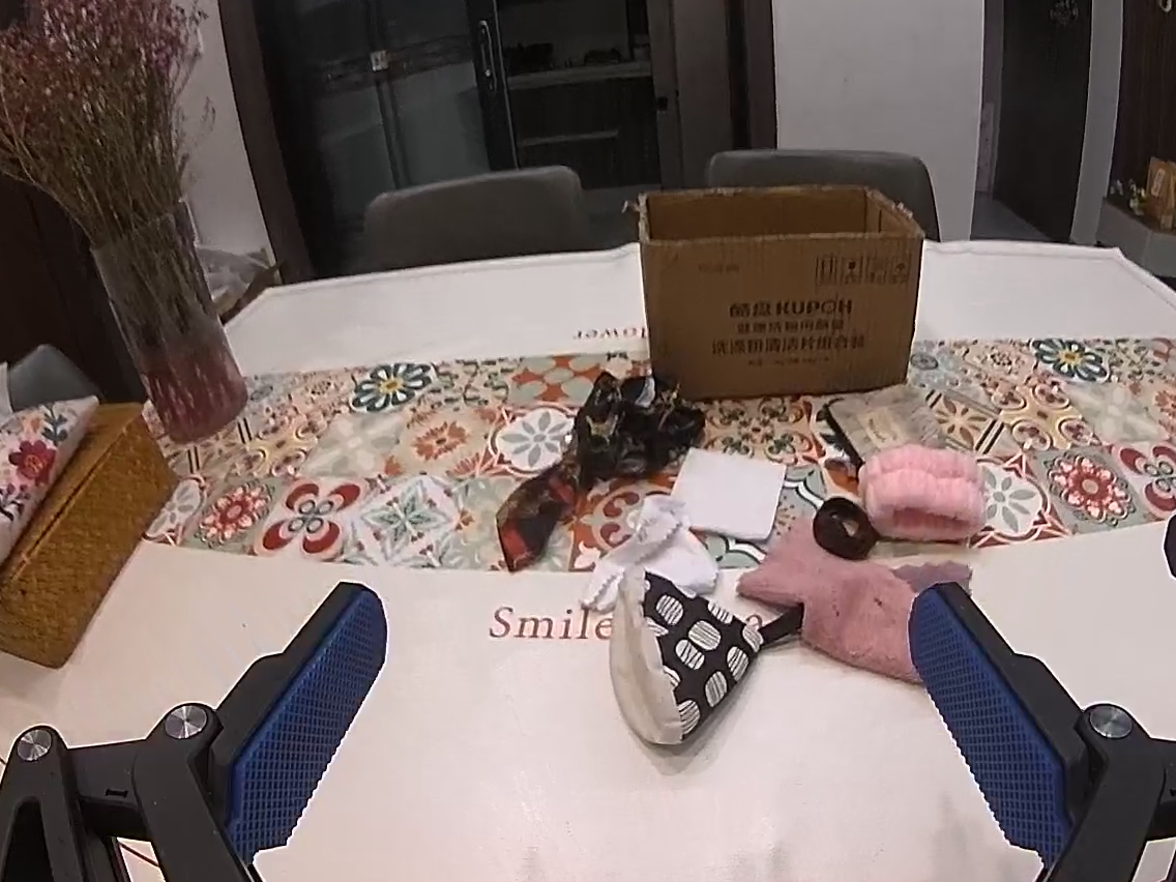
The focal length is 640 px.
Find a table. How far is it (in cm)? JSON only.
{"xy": [467, 863], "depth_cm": 25.3}
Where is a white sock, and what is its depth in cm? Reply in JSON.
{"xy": [670, 548], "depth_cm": 41.4}
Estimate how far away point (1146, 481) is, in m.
0.418
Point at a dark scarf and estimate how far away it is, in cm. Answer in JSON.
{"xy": [612, 444], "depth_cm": 46.9}
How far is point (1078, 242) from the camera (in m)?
2.546
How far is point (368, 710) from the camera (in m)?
0.329
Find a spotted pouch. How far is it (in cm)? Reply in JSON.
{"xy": [691, 662], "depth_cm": 30.4}
